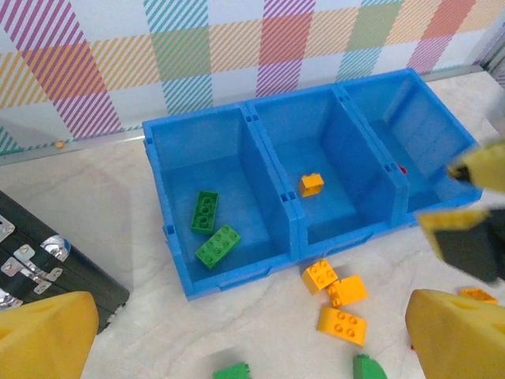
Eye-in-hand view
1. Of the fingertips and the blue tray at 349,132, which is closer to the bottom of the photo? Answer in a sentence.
The fingertips are closer to the bottom edge than the blue tray at 349,132.
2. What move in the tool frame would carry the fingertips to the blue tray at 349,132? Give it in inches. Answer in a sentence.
The hand-frame displacement from the fingertips to the blue tray at 349,132 is 6.1 inches right, 2.2 inches down and 15.6 inches forward.
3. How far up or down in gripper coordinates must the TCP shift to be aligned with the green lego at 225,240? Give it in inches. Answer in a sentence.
The up/down move of the end effector in its own frame that lines it up with the green lego at 225,240 is 7.4 inches down.
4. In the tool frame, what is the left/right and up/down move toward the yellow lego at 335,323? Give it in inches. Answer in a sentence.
Aligning the claw with the yellow lego at 335,323 in the gripper's own frame takes 4.5 inches right and 10.2 inches down.
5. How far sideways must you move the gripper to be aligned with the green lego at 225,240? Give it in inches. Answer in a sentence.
I need to move sideways to line up with the green lego at 225,240, and the move is 1.3 inches left.
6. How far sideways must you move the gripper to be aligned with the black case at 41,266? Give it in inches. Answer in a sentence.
I need to move sideways to line up with the black case at 41,266, and the move is 6.1 inches left.
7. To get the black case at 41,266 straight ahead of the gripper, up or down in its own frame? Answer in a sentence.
In the gripper's frame, pointing straight at the black case at 41,266 requires the gripper to move down.
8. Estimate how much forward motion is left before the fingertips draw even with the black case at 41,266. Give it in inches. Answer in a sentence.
The black case at 41,266 lies ahead of the gripper tips, along the gripper axis, by 4.5 inches.
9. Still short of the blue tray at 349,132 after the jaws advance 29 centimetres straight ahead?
Yes.
